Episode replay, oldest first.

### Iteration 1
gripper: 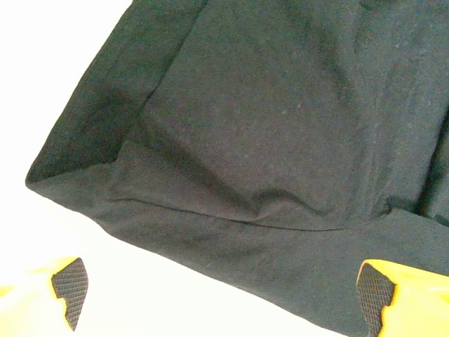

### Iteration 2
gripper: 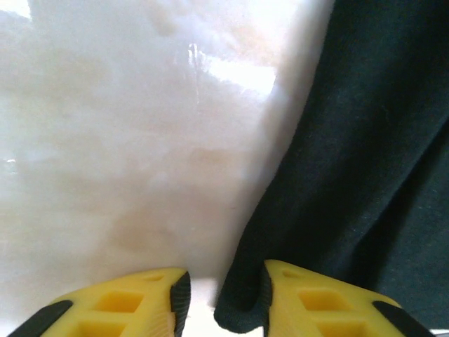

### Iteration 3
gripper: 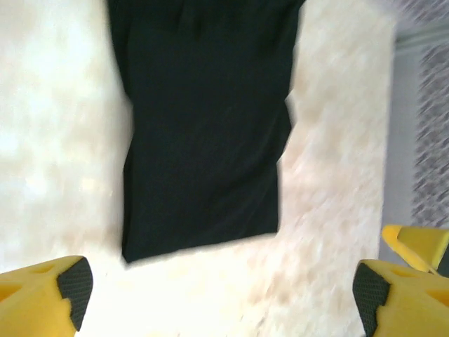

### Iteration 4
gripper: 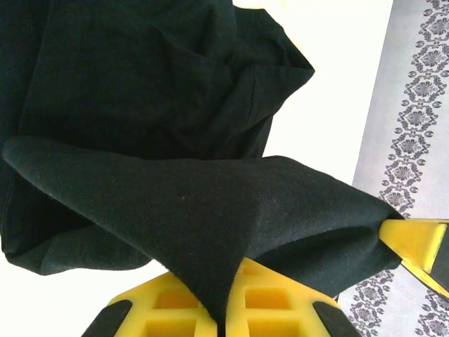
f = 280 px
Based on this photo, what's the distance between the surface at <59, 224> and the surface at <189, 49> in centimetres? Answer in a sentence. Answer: It's about 17.3 centimeters.
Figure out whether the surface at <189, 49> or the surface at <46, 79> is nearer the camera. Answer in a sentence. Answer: It's the surface at <46, 79>.
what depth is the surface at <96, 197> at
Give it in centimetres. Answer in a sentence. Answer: I'd estimate 9.9 centimeters.
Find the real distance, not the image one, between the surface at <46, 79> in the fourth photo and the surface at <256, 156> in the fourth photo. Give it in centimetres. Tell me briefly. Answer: 22.3 centimeters
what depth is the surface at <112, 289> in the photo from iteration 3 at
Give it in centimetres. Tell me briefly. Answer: 25.8 centimeters or so.
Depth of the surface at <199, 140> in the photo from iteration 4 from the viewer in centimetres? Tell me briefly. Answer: Estimated at 26.1 centimeters.
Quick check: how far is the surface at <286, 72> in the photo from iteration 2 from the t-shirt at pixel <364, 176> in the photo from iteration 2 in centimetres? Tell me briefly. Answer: Looks like 3.8 centimeters.
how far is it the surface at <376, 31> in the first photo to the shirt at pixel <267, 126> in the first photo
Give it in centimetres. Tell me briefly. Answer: Estimated: 11.7 centimeters.
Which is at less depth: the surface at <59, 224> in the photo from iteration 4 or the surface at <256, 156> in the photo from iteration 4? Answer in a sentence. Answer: That would be the surface at <59, 224> in the photo from iteration 4.
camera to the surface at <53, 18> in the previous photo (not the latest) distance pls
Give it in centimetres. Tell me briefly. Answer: Roughly 21.8 centimeters from the viewpoint.
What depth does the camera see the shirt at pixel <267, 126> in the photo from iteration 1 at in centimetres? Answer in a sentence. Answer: The shirt at pixel <267, 126> in the photo from iteration 1 sits about 19.0 centimeters away.
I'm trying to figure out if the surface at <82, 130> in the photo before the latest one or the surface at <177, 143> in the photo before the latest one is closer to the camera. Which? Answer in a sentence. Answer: The closer one is the surface at <82, 130> in the photo before the latest one.
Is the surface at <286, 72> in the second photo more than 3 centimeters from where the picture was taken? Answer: yep
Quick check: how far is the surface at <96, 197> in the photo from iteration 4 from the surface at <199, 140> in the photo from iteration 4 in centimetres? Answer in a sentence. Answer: It comes to 16.8 centimeters.
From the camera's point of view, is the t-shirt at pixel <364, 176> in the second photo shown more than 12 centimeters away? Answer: nope
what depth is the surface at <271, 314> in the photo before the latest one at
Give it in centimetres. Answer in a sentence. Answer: That's 40.3 centimeters.
